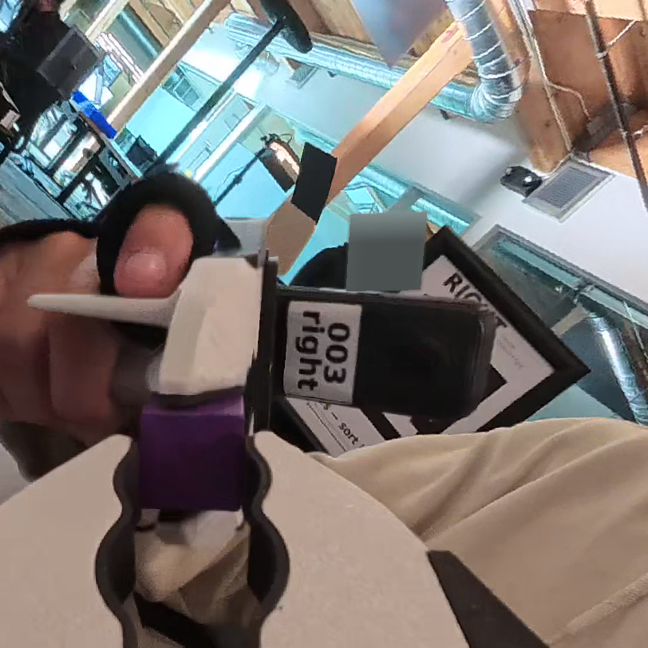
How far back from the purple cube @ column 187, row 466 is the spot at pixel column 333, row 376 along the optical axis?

14.6 centimetres

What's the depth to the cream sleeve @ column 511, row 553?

45.0 centimetres

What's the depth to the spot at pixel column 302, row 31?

387.5 centimetres

